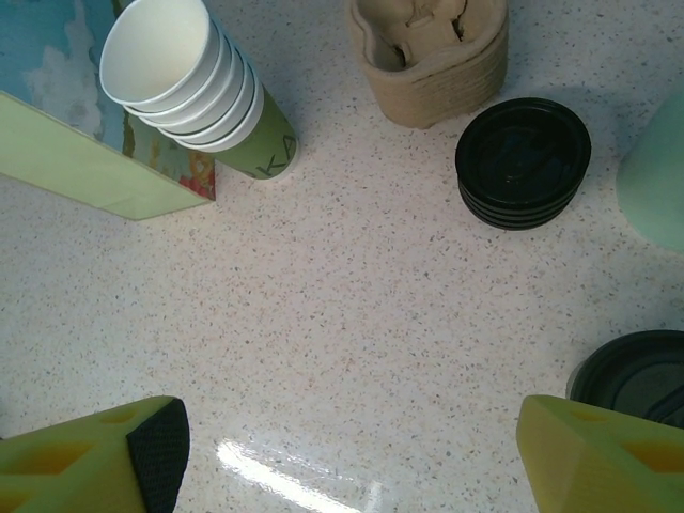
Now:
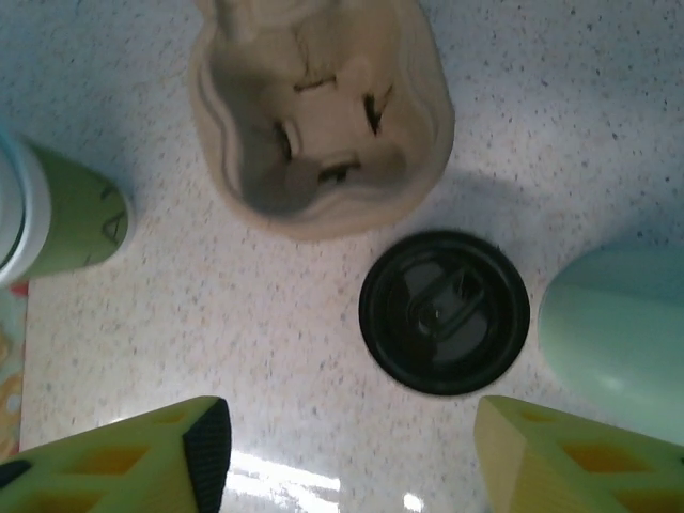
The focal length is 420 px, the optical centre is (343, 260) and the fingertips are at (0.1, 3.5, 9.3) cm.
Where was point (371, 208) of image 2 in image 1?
[454, 54]
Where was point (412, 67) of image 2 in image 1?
out of view
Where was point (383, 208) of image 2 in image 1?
[461, 52]
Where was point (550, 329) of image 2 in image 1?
[631, 195]
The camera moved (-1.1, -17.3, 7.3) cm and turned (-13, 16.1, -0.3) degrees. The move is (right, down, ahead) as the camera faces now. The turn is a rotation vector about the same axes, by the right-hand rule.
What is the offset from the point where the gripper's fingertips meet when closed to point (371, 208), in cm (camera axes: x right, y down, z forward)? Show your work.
Same point in image 1: (454, 54)
Lens distortion: small
Corrected for the turn = (454, 54) rotated by (13, -16.1, 0.3) degrees = (342, -70)
Parallax in y = -70 - 208 = -278 px
Pixels from centre = -70 - 260 = -330 px
Depth = (focal length * move down - pixels from centre * move ahead) / parallax = (420 * (-17.3) - (-330) * 7.3) / (-278) = (-7266 - (-2409)) / (-278) = -4857 / (-278) = 17.5 cm
Right of the camera = (x - centre x) * depth / focal length = (371 - 343) * 17.5 / 420 = 1.2 cm
Down from the camera = (y - centre y) * depth / focal length = (208 - 260) * 17.5 / 420 = -2.2 cm
From the fingertips = (right, down, depth) - fingertips = (1.2, -2.2, 17.5) - (0.1, 3.5, 9.3) = (1.1, -5.7, 8.2) cm
Between the fingers? no
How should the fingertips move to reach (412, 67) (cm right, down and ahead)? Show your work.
Same point in image 1: out of view, so can't triangulate
Estimated depth ≈ 17.3 cm
Right of the camera = (x - centre x) * depth / focal length = (412 - 343) * 17.3 / 420 = 2.8 cm
Down from the camera = (y - centre y) * depth / focal length = (67 - 260) * 17.3 / 420 = -7.9 cm
From the fingertips = (right, down, depth) - fingertips = (2.8, -7.9, 17.3) - (0.1, 3.5, 9.3) = (2.7, -11.4, 8.0) cm
Between the fingers? no
